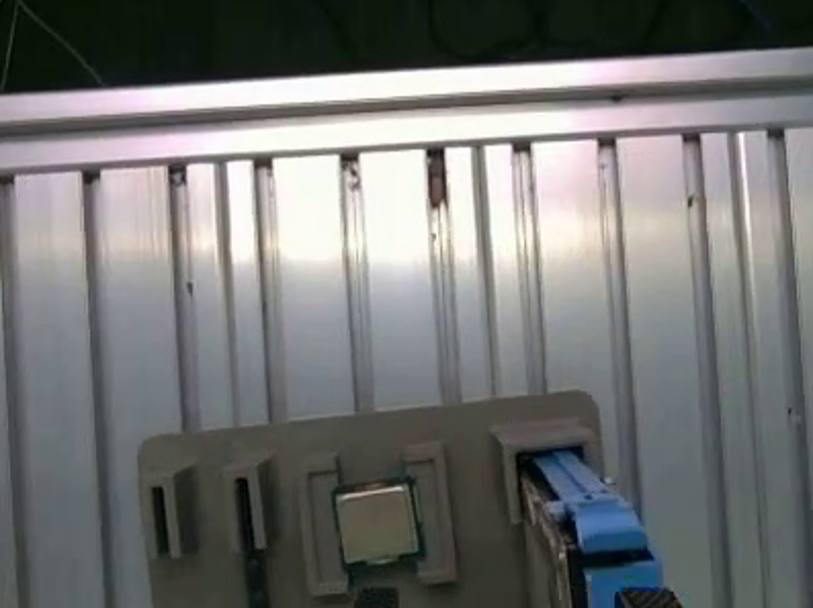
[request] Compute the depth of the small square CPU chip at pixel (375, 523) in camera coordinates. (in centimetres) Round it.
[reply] It's roughly 35 cm from the lens.
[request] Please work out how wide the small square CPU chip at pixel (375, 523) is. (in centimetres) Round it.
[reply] It's about 3 cm across.
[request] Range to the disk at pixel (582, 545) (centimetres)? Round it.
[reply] Roughly 21 cm.
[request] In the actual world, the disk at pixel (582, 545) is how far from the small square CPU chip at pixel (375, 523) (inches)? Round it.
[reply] About 6 in apart.
